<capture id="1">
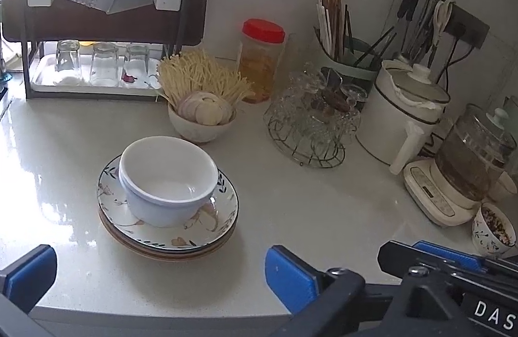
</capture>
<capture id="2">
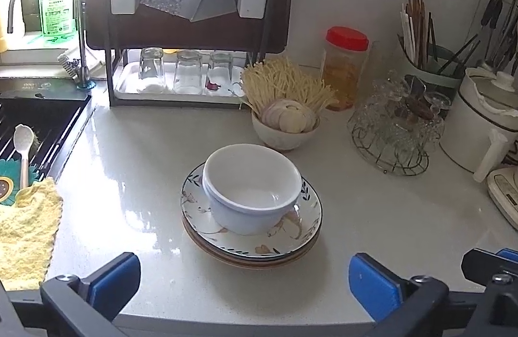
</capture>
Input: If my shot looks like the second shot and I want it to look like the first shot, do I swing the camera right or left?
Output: right
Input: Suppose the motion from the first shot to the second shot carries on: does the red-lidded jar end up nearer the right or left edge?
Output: right
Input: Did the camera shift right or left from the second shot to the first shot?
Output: right
